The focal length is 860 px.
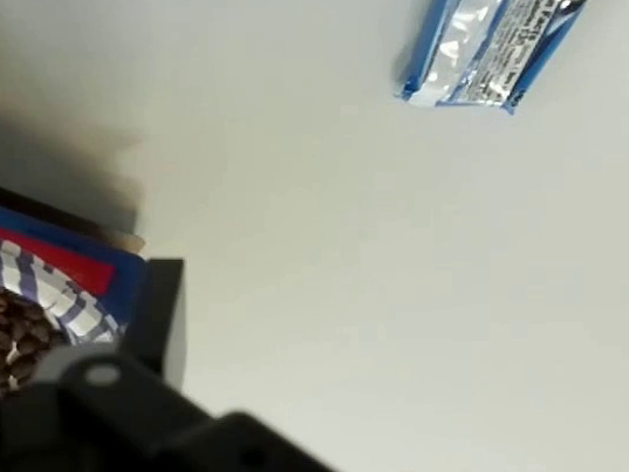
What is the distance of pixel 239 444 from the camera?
9.4cm

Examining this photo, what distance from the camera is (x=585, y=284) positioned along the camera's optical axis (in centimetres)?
41.4

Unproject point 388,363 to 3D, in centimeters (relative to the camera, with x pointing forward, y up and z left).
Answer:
(42.5, -6.2, -3.5)

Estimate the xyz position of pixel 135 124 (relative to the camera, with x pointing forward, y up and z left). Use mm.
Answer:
(331, 44, 70)

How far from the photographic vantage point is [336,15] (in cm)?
32.0

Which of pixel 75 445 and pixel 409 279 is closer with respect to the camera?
pixel 75 445

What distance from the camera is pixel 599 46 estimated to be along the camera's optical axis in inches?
13.56

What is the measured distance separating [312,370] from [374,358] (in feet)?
0.100

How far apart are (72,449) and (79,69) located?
9.06 inches

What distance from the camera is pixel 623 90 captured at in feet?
1.175

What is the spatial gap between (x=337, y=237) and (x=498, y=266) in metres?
0.078

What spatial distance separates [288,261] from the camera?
381 millimetres

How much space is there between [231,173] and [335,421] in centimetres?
15.7

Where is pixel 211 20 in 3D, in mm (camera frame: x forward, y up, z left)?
(312, 80, 38)

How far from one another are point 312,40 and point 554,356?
21.3 centimetres

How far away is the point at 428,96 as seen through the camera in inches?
13.12

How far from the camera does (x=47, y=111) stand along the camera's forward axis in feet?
1.057

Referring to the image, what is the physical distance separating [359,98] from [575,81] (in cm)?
8.8

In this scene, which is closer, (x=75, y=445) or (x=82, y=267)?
(x=75, y=445)

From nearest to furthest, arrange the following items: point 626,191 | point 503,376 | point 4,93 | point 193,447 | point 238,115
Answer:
point 193,447
point 4,93
point 238,115
point 626,191
point 503,376

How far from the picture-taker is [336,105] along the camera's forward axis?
341mm

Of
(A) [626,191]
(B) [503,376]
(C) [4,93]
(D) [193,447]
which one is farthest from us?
(B) [503,376]

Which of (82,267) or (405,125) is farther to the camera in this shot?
(405,125)
